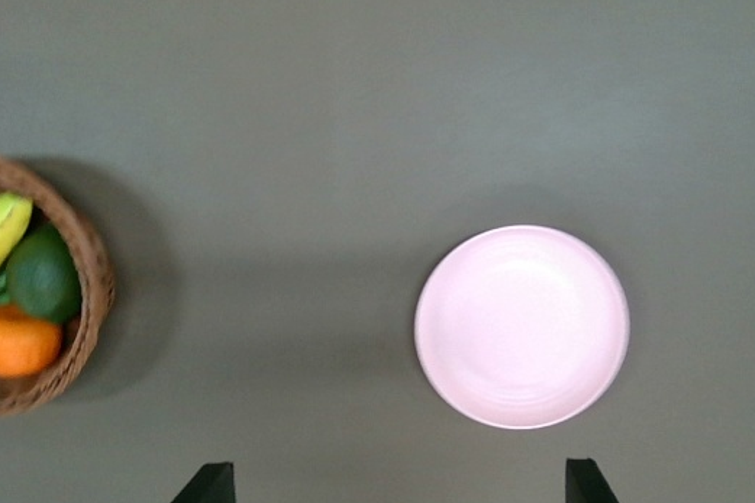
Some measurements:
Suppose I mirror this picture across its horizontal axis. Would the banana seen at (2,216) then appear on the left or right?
left

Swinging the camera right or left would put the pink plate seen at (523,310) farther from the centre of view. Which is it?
left

